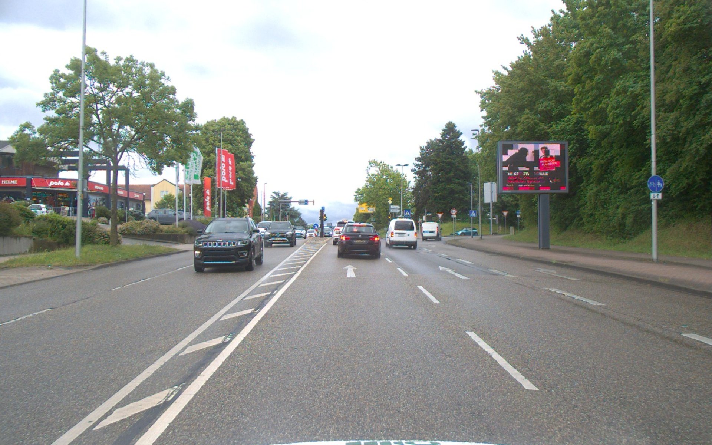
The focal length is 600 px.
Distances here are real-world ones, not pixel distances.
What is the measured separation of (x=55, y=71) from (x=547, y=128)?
30345mm

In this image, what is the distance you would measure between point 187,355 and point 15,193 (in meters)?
66.0

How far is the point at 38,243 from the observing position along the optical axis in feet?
106

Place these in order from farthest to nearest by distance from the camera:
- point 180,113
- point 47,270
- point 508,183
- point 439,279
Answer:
point 508,183 → point 180,113 → point 47,270 → point 439,279

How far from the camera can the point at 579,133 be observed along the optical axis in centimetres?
4147

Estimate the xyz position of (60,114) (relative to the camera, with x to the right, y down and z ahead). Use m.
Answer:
(-13.01, -4.30, 25.87)

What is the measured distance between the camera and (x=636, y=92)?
32426 millimetres

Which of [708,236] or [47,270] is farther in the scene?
[708,236]

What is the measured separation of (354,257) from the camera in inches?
1043

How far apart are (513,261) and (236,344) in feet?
65.8

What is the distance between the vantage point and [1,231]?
93.4 ft

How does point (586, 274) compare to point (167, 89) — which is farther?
point (167, 89)

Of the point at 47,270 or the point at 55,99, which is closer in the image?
the point at 47,270

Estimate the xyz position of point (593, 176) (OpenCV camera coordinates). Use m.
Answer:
(14.56, -2.53, 37.59)

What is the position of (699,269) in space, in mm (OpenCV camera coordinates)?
(10225, 1446, 18142)

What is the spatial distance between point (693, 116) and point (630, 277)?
961 centimetres

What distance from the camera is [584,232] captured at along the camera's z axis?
135ft

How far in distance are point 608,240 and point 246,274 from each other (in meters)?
24.5

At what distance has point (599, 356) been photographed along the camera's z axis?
7.08 meters

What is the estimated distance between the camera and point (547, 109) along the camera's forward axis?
41.2 meters

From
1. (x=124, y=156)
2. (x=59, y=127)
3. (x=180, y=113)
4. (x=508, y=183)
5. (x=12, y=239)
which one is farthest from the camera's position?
(x=508, y=183)

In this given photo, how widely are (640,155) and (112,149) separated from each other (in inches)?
1087

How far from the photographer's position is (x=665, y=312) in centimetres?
1094
